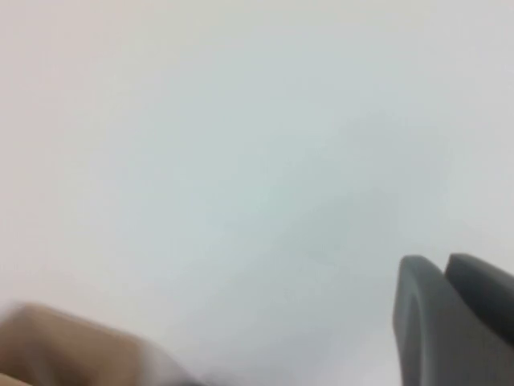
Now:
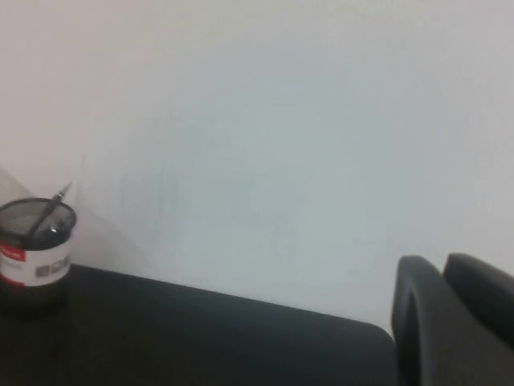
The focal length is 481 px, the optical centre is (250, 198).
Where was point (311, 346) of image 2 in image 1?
out of view
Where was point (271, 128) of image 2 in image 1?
hidden
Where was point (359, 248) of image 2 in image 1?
out of view
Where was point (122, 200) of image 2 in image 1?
[257, 372]
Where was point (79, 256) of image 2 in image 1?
out of view
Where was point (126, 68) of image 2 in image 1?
[251, 234]
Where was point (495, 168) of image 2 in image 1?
out of view
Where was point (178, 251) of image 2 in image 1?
out of view
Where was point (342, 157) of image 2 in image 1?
out of view
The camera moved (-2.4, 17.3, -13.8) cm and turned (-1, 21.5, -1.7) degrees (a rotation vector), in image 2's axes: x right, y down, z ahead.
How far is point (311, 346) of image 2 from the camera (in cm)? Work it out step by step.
Same point in image 1: out of view, so can't triangulate
Depth ≈ 64.2 cm
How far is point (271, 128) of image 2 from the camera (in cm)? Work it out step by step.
Same point in image 1: hidden, so can't triangulate
Depth ≈ 57.7 cm
